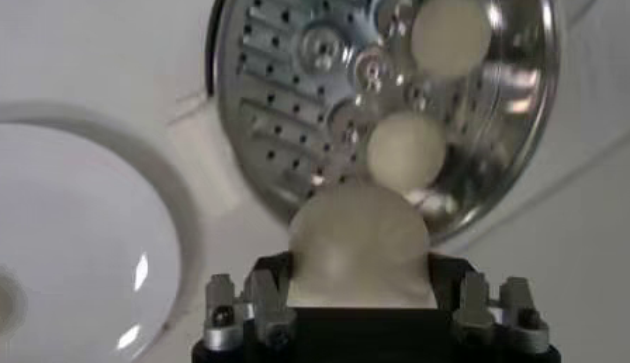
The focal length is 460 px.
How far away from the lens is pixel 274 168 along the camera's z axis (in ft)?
1.386

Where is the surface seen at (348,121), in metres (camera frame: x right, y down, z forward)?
(0.031, -0.056, 0.425)

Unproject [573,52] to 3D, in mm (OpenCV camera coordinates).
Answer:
(381, -189, 647)

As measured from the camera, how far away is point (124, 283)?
1.816ft

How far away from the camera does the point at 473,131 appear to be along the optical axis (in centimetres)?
44.8

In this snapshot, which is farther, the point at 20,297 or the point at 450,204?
the point at 20,297

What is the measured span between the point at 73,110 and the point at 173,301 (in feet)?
0.808

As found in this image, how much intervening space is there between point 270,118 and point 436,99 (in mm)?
160

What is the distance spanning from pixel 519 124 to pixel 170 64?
14.32 inches

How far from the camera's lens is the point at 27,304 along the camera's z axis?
530 millimetres

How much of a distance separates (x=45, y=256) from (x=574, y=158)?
0.741 meters

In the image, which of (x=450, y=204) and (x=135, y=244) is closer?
(x=450, y=204)

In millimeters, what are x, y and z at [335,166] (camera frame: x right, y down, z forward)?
(20, -14, 436)

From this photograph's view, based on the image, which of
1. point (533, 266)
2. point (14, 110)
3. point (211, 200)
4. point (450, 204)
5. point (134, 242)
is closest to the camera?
point (211, 200)

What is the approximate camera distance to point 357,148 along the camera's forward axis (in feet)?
1.423

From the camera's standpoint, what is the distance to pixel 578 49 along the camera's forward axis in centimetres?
64.9

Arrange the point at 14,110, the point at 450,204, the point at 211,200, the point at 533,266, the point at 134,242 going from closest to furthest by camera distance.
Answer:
the point at 211,200
the point at 450,204
the point at 14,110
the point at 134,242
the point at 533,266

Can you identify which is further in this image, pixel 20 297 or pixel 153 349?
pixel 153 349

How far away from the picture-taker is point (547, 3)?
14.49 inches

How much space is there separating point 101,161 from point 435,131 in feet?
1.138

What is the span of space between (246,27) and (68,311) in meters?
0.394

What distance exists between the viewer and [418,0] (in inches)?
15.76

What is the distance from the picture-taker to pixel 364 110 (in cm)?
42.3
